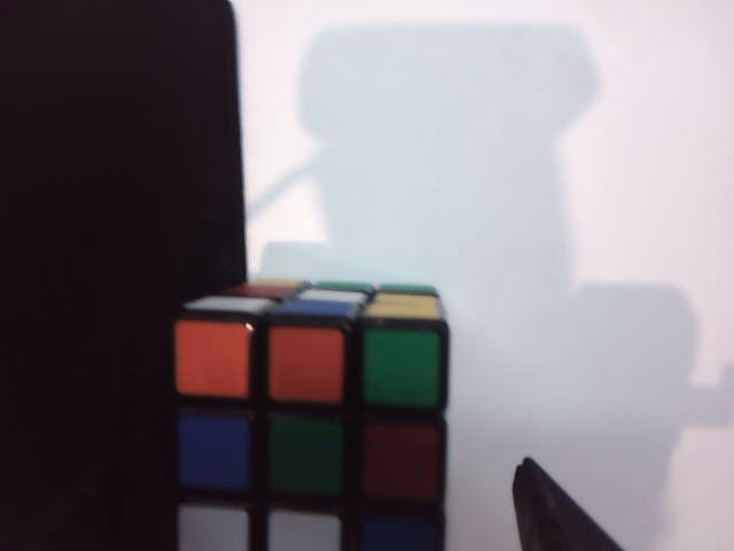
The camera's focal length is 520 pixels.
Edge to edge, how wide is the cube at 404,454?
1.6 cm
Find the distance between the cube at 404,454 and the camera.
10.4 cm
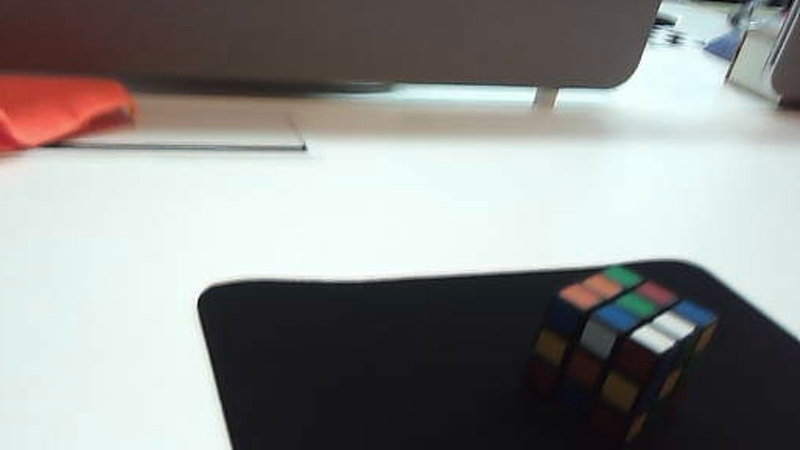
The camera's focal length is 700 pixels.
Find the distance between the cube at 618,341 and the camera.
32.5 cm
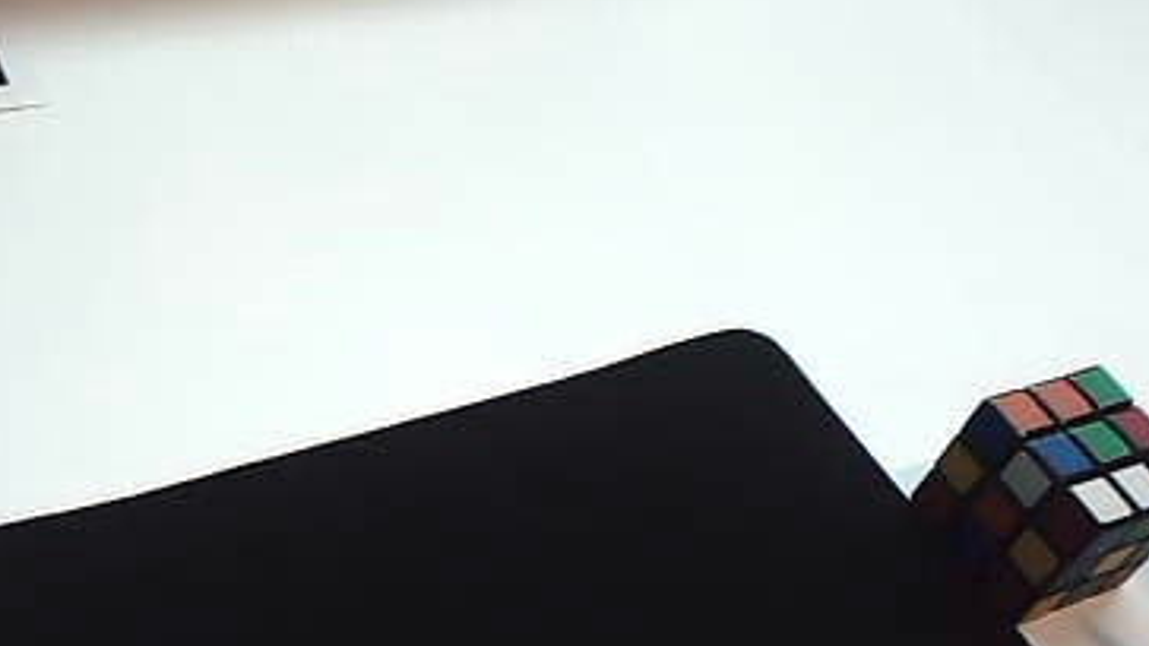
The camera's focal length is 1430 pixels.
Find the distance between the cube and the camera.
46.4 cm
